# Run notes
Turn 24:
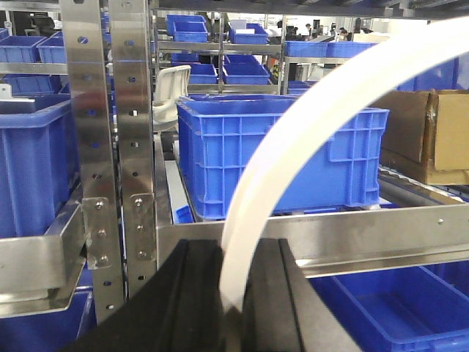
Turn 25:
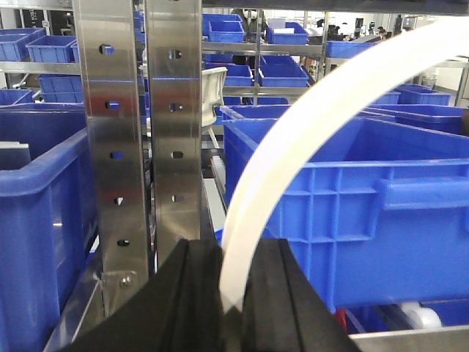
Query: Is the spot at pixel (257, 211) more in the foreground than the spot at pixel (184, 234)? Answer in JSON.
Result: {"value": true}
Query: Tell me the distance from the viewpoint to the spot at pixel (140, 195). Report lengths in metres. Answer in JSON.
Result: {"value_m": 0.351}
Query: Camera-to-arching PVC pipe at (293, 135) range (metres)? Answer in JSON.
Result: {"value_m": 0.085}
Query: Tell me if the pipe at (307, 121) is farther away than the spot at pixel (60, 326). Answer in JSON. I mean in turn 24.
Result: {"value": false}
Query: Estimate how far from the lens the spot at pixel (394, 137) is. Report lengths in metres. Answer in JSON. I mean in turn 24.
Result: {"value_m": 0.838}
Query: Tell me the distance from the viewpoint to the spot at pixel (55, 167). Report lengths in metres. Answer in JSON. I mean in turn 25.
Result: {"value_m": 0.293}
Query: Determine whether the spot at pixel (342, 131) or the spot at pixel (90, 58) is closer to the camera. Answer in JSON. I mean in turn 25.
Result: {"value": "spot at pixel (90, 58)"}
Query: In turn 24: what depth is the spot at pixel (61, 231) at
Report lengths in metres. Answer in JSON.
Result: {"value_m": 0.468}
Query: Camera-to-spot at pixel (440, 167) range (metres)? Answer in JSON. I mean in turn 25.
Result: {"value_m": 0.349}
